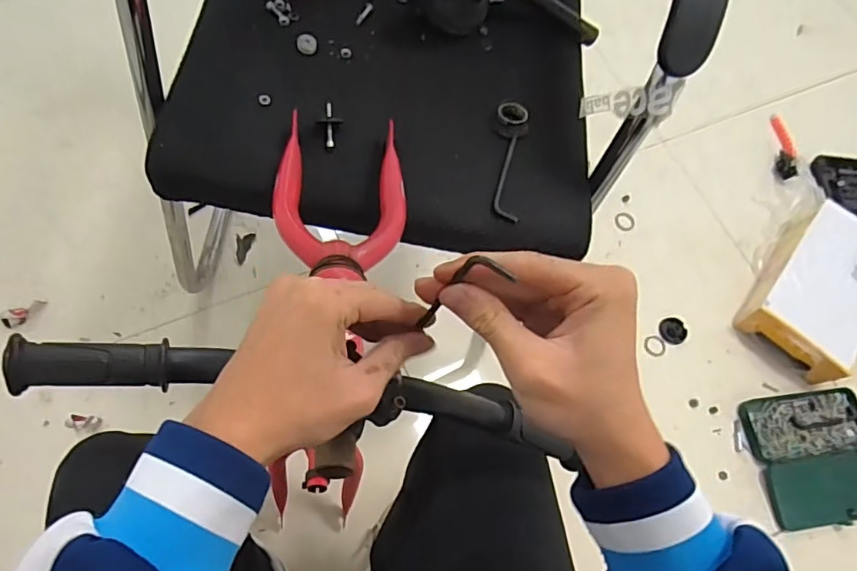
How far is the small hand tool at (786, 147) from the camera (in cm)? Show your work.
Opposite edges: (779, 116), (784, 180)
Physical size across the line of sight ≈ 15.0 cm
Size in pixels = √((784 - 779)² + (180 - 116)²) = 64 px
Focal length ≈ 550 px
Distance = focal length · physical size / size in pixels = 550 · 15.0 / 64 = 128.9 cm
